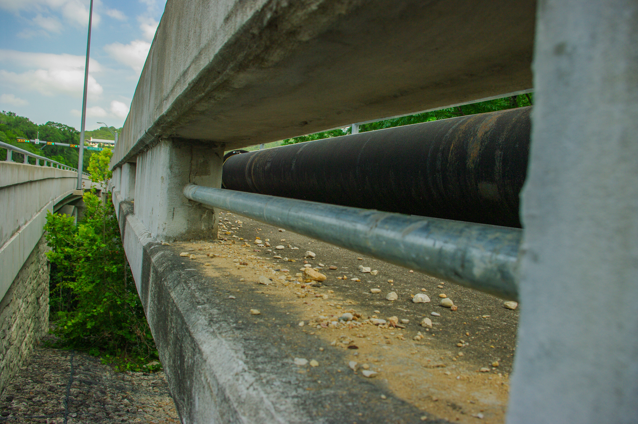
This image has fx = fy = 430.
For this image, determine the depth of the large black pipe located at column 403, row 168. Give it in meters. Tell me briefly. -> It's roughly 1.598 m from the lens.
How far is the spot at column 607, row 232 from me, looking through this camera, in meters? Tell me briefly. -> Close to 0.697 m.
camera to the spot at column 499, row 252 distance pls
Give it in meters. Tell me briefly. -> About 0.835 m.
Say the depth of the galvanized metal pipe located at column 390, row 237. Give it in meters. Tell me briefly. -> 0.955 m or so.
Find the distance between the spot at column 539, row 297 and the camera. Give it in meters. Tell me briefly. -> Estimated at 0.740 m.
